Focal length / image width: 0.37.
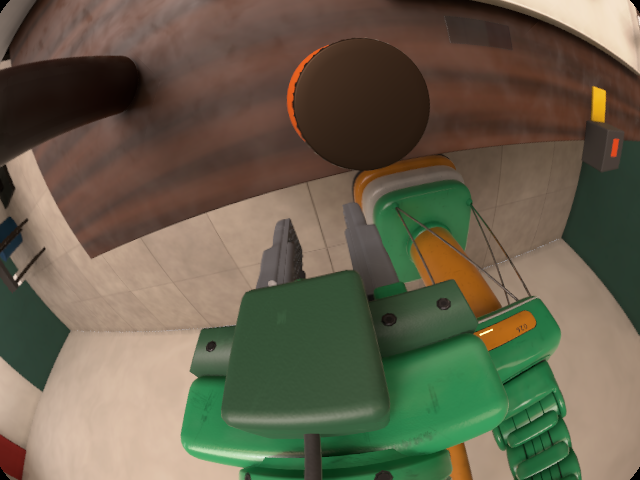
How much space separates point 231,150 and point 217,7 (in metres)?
0.12

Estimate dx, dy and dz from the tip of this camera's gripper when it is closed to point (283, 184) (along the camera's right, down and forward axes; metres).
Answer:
(-0.031, -0.038, 0.033)

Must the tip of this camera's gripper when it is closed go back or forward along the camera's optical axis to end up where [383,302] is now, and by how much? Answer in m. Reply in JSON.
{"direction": "back", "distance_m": 0.087}

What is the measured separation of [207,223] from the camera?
106.1 cm

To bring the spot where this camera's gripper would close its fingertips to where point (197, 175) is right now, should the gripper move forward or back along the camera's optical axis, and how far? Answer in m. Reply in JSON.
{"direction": "forward", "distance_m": 0.022}

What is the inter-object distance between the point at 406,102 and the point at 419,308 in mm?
76

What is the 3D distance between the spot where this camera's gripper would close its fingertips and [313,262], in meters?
1.08

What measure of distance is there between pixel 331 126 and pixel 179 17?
0.17 meters

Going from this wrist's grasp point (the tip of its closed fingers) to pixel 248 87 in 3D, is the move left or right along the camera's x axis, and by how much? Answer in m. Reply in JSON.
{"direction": "left", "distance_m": 0.053}

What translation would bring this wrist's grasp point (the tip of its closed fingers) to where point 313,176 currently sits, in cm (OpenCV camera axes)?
(-0.6, -4.4, 3.1)

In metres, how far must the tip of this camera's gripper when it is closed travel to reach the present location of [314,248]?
1.02

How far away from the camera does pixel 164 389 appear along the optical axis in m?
1.17

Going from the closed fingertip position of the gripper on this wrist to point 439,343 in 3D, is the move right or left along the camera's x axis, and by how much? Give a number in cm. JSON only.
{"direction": "right", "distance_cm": 3.2}

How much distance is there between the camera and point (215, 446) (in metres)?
0.04

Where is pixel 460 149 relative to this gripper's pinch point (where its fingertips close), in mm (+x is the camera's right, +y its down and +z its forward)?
(125, -73, 17)

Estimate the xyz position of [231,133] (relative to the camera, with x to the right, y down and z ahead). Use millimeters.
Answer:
(-69, -83, 162)

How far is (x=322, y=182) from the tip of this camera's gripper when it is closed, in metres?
0.85

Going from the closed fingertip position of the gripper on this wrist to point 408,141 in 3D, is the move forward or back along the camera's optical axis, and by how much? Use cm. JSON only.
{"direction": "back", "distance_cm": 7.0}

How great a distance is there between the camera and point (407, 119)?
0.270 feet

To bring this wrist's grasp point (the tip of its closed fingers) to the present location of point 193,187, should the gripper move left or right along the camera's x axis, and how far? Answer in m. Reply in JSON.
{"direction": "left", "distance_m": 0.113}
